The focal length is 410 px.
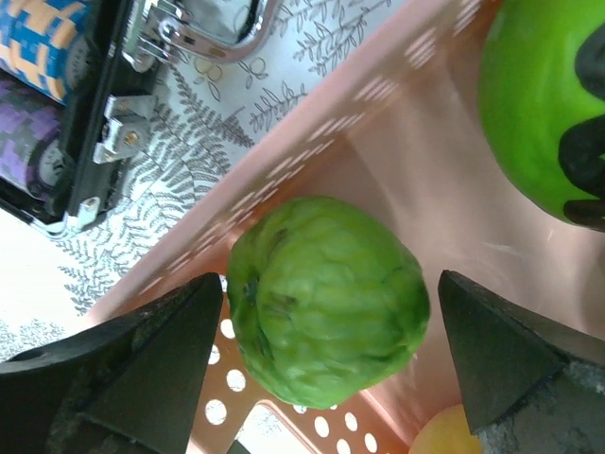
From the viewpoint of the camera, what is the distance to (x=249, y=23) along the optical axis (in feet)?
0.530

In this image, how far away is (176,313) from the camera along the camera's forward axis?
4.37 inches

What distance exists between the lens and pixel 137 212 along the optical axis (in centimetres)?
21.2

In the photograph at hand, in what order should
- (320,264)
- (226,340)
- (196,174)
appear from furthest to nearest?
(196,174), (226,340), (320,264)

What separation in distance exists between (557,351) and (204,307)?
10.0cm

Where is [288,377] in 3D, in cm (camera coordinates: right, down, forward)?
(-0.4, 4.2, 11.4)

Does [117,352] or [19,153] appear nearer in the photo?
[117,352]

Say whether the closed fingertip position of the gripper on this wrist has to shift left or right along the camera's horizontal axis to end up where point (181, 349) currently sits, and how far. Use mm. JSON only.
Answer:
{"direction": "left", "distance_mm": 43}

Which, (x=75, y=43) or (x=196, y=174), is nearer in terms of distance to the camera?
(x=75, y=43)

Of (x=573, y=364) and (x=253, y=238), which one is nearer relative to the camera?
(x=573, y=364)

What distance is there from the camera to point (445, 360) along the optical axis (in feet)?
0.619

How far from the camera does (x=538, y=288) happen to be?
0.541ft

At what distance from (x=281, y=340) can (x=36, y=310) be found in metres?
0.213

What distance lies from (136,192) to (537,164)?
17.9 centimetres

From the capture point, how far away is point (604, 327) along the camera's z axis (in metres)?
0.162

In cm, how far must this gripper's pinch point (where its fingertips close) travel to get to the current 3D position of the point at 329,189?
4.7

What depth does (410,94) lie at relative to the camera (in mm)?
155

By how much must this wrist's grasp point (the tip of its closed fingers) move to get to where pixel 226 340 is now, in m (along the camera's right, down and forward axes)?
(-0.041, 0.026, 0.020)

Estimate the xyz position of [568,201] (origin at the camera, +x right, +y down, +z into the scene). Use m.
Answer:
(0.067, -0.006, 0.097)

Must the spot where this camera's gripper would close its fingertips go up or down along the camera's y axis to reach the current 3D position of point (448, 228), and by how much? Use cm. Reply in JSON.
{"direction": "up", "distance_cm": 1.9}

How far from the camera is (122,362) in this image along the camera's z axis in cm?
8.5

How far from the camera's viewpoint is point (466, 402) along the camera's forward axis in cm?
11.8

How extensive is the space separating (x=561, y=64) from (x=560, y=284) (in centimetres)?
11.2

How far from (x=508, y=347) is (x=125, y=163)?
0.555ft

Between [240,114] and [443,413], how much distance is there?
16.1 centimetres

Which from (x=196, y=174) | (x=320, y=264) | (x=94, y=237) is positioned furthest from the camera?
(x=94, y=237)

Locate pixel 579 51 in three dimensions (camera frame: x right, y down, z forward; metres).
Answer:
(0.056, -0.036, 0.079)
